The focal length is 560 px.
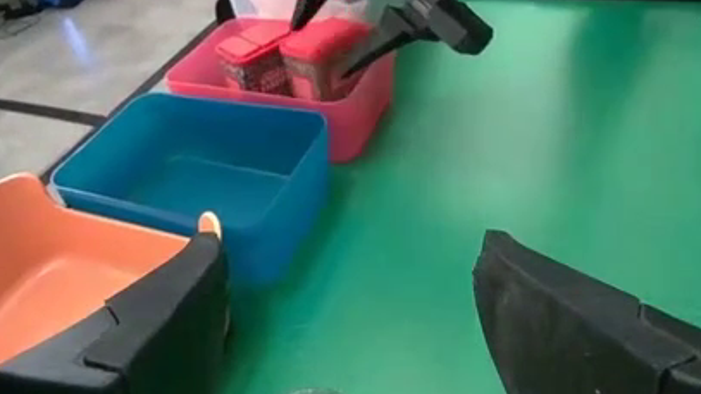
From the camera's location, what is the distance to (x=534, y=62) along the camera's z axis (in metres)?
0.568

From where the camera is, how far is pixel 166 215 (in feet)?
1.193

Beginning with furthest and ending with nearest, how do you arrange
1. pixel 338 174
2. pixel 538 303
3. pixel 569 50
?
pixel 569 50, pixel 338 174, pixel 538 303

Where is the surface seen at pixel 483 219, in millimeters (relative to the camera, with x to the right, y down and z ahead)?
(96, 16, 422)

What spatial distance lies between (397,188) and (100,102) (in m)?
2.299

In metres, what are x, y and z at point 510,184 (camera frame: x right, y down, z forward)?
(0.123, -0.010, 0.446)

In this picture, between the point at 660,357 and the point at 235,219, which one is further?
the point at 235,219

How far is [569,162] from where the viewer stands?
0.457m

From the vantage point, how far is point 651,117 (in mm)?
483

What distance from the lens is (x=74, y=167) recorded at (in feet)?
1.390

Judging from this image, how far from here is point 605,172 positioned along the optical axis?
444mm

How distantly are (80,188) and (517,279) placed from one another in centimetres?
41.2

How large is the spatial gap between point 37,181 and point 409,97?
0.340 metres

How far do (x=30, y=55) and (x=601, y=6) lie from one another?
3.078 metres

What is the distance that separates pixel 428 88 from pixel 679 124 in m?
0.213

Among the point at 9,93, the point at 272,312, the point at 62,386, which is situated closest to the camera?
the point at 62,386

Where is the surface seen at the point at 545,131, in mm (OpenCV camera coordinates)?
(164, -56, 487)

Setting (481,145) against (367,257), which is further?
(481,145)

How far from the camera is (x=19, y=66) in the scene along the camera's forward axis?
2792mm

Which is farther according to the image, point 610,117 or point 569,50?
point 569,50

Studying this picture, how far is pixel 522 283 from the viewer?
0.289 feet

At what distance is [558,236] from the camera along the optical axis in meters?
0.403

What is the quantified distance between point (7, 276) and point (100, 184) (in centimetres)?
9.8
